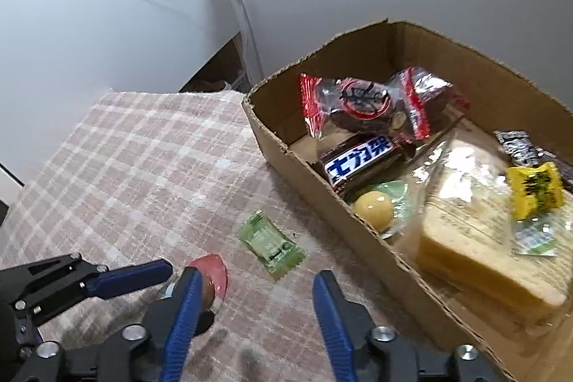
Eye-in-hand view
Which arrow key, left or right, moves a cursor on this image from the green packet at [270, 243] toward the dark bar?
Right

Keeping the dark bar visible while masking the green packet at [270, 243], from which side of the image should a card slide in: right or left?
Left

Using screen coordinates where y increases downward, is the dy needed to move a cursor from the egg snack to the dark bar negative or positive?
Negative

